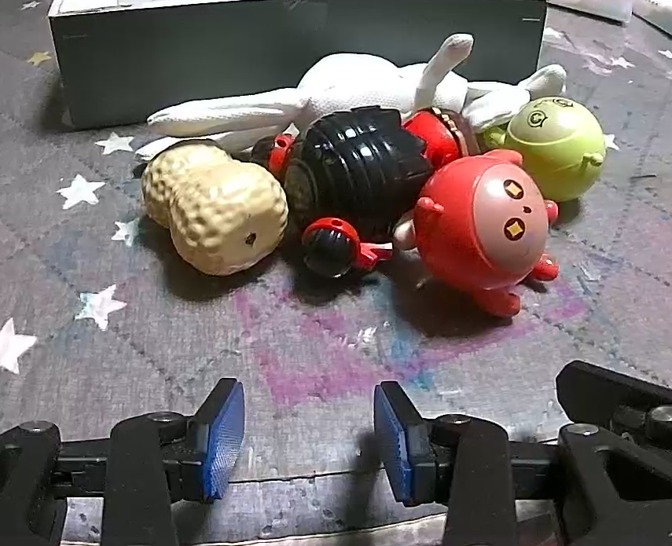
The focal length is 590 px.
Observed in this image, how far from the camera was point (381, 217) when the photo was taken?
21.6 cm

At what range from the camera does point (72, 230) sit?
245 mm

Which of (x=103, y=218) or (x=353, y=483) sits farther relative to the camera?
(x=103, y=218)

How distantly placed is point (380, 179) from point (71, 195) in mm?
155

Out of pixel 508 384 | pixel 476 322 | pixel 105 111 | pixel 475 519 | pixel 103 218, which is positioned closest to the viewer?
pixel 475 519

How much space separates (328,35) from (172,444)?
253mm

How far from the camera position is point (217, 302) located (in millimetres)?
219

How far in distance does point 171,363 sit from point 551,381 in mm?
136

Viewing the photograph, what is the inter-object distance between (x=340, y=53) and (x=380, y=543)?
25.1 cm

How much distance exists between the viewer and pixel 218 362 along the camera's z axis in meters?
0.200

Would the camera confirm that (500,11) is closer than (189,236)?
No

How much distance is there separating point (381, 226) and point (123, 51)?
175mm

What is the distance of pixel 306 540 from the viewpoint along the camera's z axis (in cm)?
15.6

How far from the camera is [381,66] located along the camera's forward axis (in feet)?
0.907

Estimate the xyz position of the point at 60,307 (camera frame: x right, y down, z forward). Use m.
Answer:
(-0.109, 0.014, 0.213)

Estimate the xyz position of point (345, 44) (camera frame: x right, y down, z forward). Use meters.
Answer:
(0.006, -0.126, 0.305)

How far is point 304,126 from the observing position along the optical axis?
0.266 meters

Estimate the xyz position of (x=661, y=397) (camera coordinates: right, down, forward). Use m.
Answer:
(0.082, 0.032, 0.129)

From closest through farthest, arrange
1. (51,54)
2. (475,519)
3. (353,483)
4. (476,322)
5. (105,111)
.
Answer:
(475,519)
(353,483)
(476,322)
(105,111)
(51,54)

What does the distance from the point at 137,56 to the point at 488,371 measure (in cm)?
23.3

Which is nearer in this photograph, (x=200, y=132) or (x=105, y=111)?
(x=200, y=132)

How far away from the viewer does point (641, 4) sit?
522 millimetres

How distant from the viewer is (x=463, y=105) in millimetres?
312
